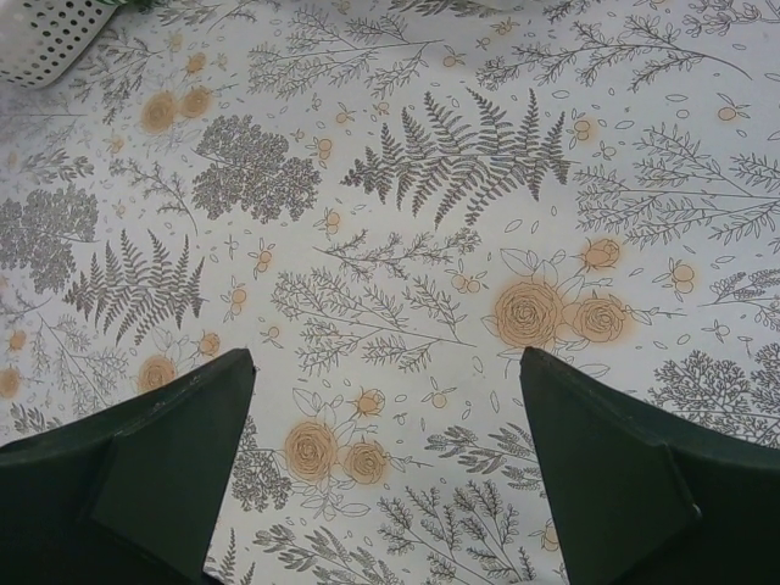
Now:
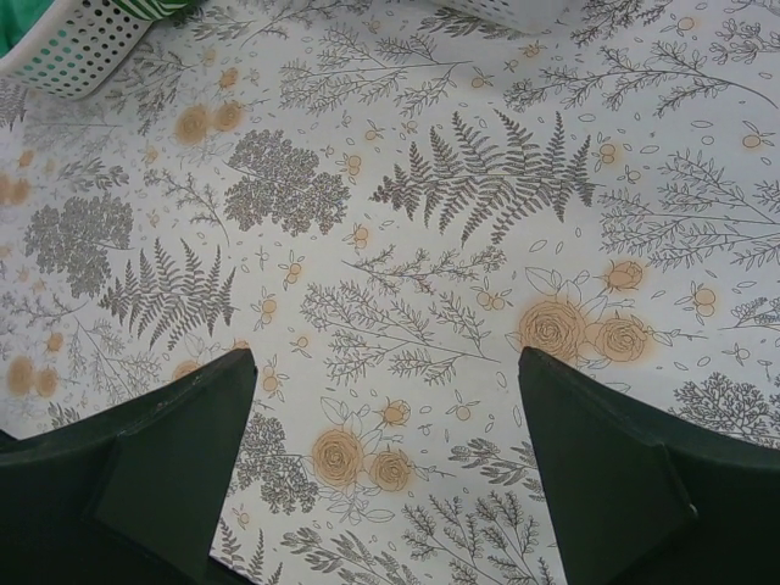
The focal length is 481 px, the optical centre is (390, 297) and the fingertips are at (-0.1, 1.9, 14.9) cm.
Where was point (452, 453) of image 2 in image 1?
[429, 443]
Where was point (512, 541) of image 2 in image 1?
[491, 532]
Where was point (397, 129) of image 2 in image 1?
[369, 111]
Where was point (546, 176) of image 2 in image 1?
[520, 154]
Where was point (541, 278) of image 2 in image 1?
[517, 259]
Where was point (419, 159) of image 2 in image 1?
[391, 140]
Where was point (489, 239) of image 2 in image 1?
[463, 220]
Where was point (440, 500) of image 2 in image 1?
[417, 491]
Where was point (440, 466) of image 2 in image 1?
[416, 456]
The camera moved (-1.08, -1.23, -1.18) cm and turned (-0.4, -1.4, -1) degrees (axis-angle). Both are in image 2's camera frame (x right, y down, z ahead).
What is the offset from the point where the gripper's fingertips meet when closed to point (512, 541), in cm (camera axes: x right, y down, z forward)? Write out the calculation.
Same point in image 1: (491, 532)
Lens distortion: small
With the camera's turn undone = (491, 532) rotated by (0.4, 1.4, 1) degrees = (499, 531)
Parallax in x = 499 - 512 = -13 px
Pixels from centre = 499 - 390 = 109 px
Depth = (focal length · move right - pixels from centre · move ahead) / parallax = (481 · (-1.08) - 109 · (-1.18)) / (-13) = (-519.48 - (-128.62)) / (-13) = -390.86 / (-13) = 30.1 cm
Right of the camera ≈ 7.7 cm
Down from the camera ≈ 15.5 cm
Offset = (right, down, depth) - fingertips = (7.7, 15.5, 30.1) - (-0.1, 1.9, 14.9) = (7.8, 13.6, 15.2) cm
Between the fingers? no
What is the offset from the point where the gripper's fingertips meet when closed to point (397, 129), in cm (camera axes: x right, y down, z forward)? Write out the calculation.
Same point in image 1: (369, 111)
Lens distortion: small
With the camera's turn undone = (369, 111) rotated by (0.4, 1.4, 1) degrees = (384, 107)
Parallax in y = 107 - 129 = -22 px
Pixels from centre = 107 - 297 = -190 px
Depth = (focal length · move down - pixels from centre · move ahead) / parallax = (481 · (-1.23) - (-190) · (-1.18)) / (-22) = (-591.63 - 224.2) / (-22) = -815.83 / (-22) = 37.1 cm
Right of the camera = (x - centre x) · depth / focal length = (397 - 390) · 37.1 / 481 = 0.5 cm
Down from the camera = (y - centre y) · depth / focal length = (129 - 297) · 37.1 / 481 = -13.0 cm
Offset = (right, down, depth) - fingertips = (0.5, -13.0, 37.1) - (-0.1, 1.9, 14.9) = (0.6, -14.9, 22.2) cm
Between the fingers? no
